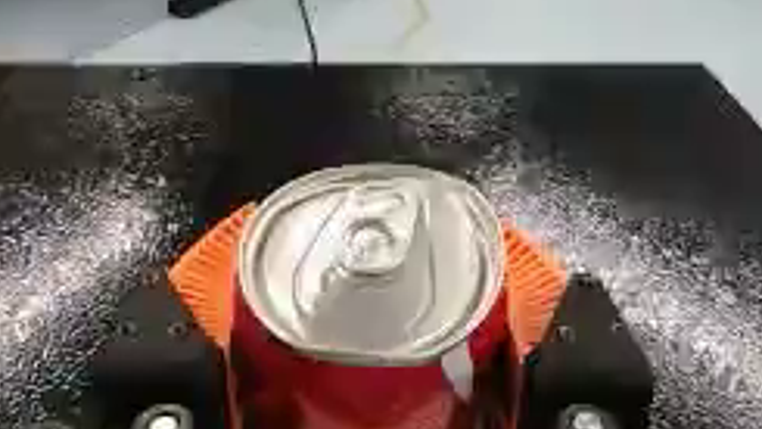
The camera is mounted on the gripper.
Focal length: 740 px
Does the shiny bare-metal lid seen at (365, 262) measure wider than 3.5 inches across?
No.
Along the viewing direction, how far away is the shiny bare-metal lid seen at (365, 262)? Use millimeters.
About 155 millimeters.
